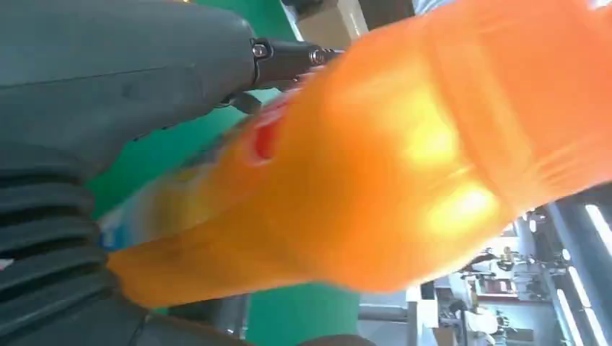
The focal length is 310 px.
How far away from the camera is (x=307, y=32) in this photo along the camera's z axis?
0.825 meters

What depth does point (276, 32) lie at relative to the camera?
683 mm

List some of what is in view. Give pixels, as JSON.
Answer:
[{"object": "bottle", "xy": [375, 165]}]
